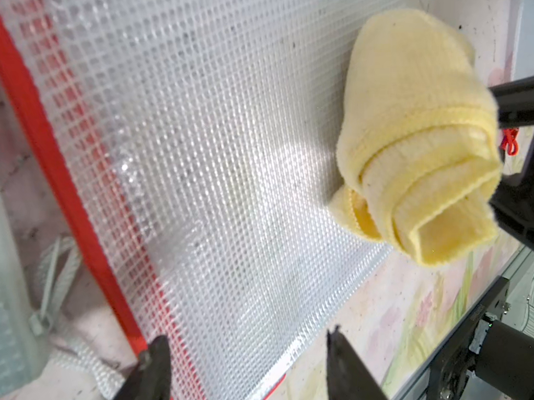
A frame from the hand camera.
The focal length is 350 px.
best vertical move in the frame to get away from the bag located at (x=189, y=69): down
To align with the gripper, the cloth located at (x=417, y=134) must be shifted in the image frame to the left.
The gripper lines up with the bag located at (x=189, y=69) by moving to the left.
